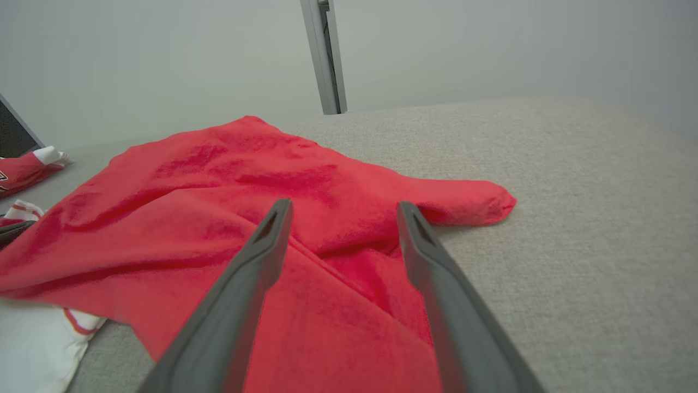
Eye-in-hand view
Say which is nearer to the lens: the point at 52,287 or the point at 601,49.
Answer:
It looks like the point at 52,287 is nearer.
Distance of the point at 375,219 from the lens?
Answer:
15.4 cm, roughly.
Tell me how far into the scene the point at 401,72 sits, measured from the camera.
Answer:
The point at 401,72 sits about 60.5 cm away.
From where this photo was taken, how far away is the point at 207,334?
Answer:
Around 5.6 cm.
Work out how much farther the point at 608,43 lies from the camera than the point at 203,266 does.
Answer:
About 34.3 cm.
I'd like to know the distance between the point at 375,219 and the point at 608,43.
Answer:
~71.1 cm
